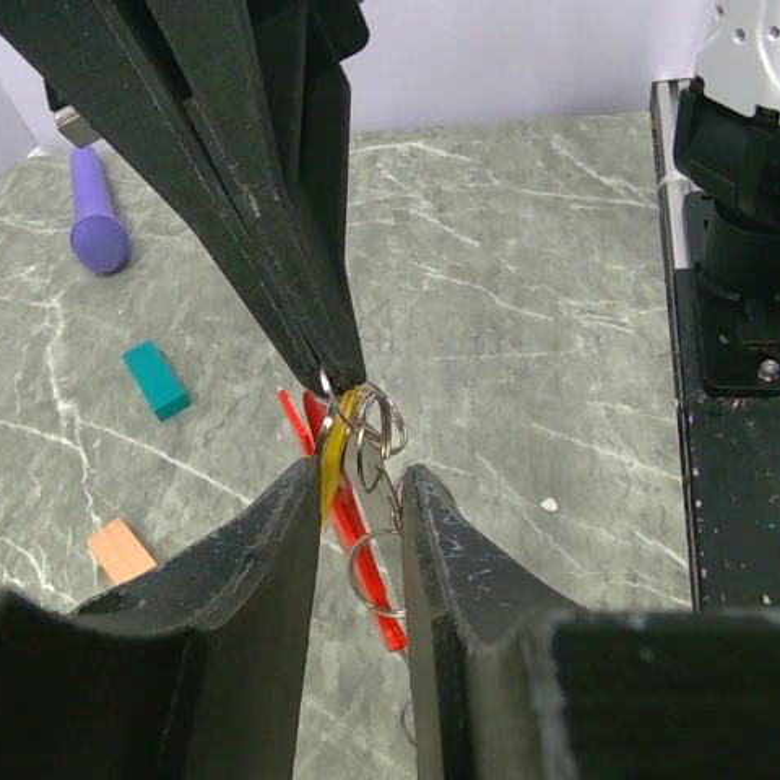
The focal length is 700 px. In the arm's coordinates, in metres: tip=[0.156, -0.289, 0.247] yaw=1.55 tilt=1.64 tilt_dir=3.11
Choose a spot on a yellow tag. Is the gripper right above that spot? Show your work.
Yellow tag: pixel (332, 455)
Where the gripper would land: (478, 777)
Offset right in the picture ≈ -0.006 m
Offset up in the picture ≈ 0.005 m
Picture right, in the arm's axes = (cos(yaw), sin(yaw)) = (cos(1.55), sin(1.55)) = (0.021, 1.000)
Picture up, in the arm's axes = (-sin(yaw), cos(yaw)) = (-1.000, 0.021)
Move = offset right × picture right + offset up × picture up = -0.006 × (0.021, 1.000) + 0.005 × (-1.000, 0.021) = (-0.005, -0.006) m
Goal = tip + move = (0.156, -0.289) + (-0.005, -0.006) = (0.151, -0.295) m
Distance to move = √((-0.005)² + (-0.006)²) = 0.008 m
Lined up (within 0.02 m)? 0.008 < 0.02, so yes
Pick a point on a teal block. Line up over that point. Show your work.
Teal block: pixel (145, 361)
Where the gripper would land: (478, 777)
Offset right in the picture ≈ -0.225 m
Offset up in the picture ≈ 0.285 m
Picture right, in the arm's axes = (cos(yaw), sin(yaw)) = (cos(1.55), sin(1.55)) = (0.021, 1.000)
Picture up, in the arm's axes = (-sin(yaw), cos(yaw)) = (-1.000, 0.021)
Move = offset right × picture right + offset up × picture up = -0.225 × (0.021, 1.000) + 0.285 × (-1.000, 0.021) = (-0.290, -0.219) m
Goal = tip + move = (0.156, -0.289) + (-0.290, -0.219) = (-0.134, -0.508) m
Distance to move = √((-0.290)² + (-0.219)²) = 0.363 m
Lined up already (within 0.02 m)? 0.363 ≥ 0.02, so no
